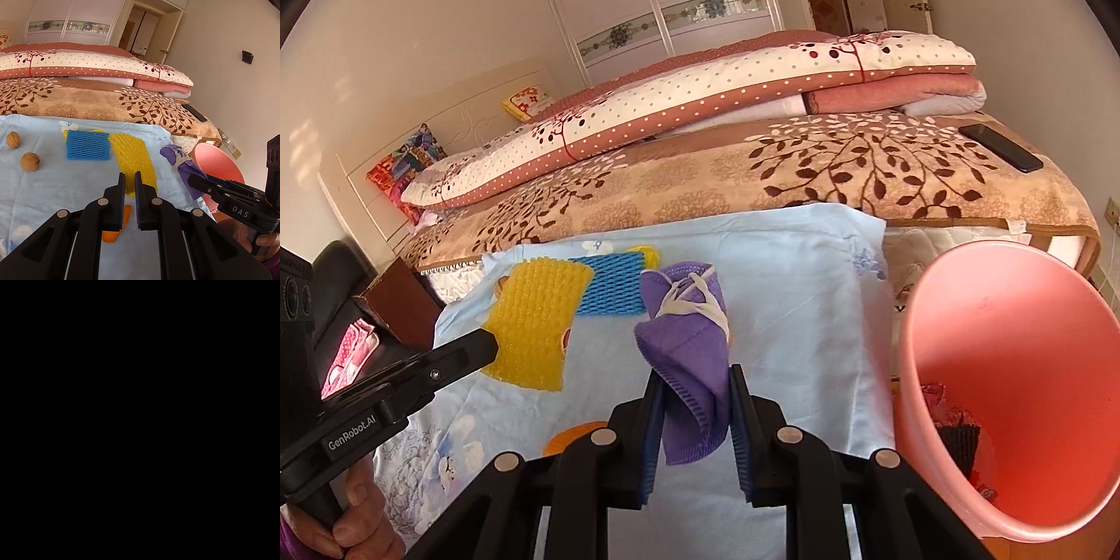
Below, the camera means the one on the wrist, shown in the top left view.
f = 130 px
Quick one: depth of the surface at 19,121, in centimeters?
The surface at 19,121 sits about 21.4 cm away.
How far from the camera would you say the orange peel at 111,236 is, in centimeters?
The depth is 14.4 cm.
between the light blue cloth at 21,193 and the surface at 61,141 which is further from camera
That's the surface at 61,141.
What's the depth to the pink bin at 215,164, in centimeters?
It's 42.9 cm away.
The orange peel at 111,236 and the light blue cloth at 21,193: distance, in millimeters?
It's about 156 mm.
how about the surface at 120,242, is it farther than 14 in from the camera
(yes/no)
no
